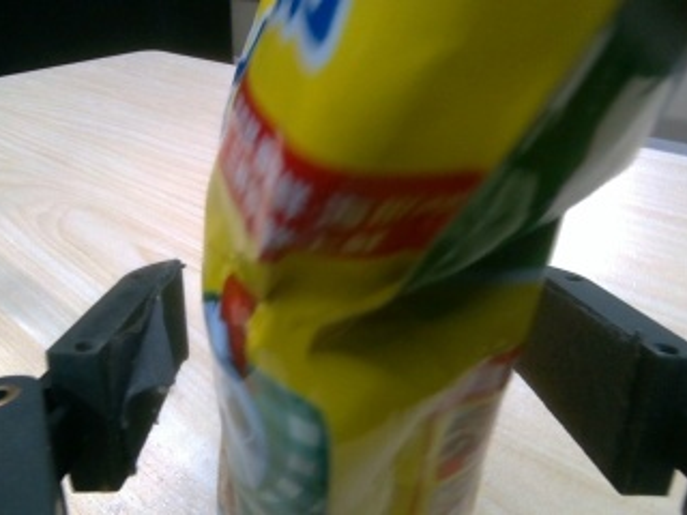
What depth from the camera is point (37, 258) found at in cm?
22.9

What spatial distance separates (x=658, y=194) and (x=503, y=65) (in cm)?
30.7

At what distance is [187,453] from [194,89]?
0.414m

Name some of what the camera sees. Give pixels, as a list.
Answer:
- pouch [366,215]

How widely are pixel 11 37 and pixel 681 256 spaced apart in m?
1.089

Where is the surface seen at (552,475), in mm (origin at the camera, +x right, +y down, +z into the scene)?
(63, 66, 147)

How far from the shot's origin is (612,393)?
0.247 ft

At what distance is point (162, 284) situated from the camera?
85 mm

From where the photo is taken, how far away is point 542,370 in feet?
0.300

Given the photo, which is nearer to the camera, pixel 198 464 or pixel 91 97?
pixel 198 464

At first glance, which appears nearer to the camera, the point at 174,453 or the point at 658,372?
the point at 658,372

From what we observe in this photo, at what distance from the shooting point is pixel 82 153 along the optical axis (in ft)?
1.104

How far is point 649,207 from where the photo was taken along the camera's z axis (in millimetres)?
286

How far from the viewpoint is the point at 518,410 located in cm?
16.5

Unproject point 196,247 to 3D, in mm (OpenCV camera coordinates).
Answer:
(-77, -5, 239)

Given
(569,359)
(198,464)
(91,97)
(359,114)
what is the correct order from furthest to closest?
(91,97) > (198,464) > (569,359) > (359,114)

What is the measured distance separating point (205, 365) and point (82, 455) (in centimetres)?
11.2

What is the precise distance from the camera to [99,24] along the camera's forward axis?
0.996 metres
